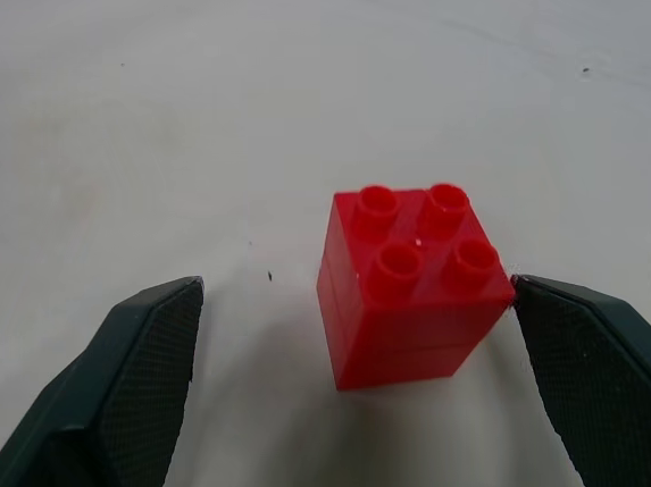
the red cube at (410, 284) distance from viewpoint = 7.8 cm
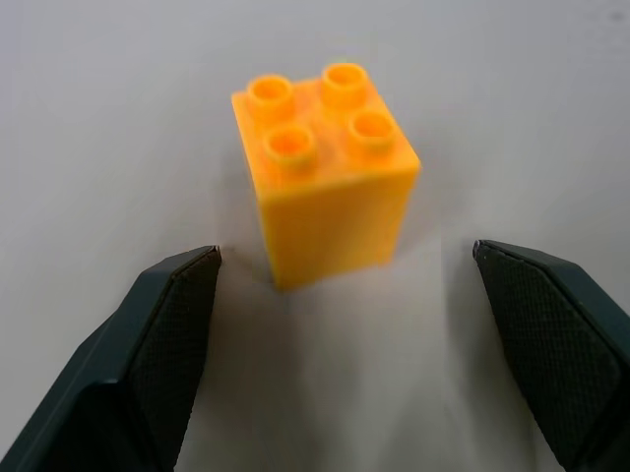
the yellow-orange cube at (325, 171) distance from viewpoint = 7.8 cm
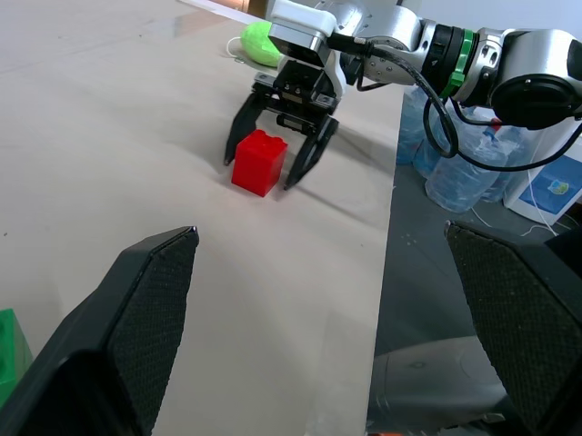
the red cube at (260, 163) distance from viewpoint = 28.1 cm
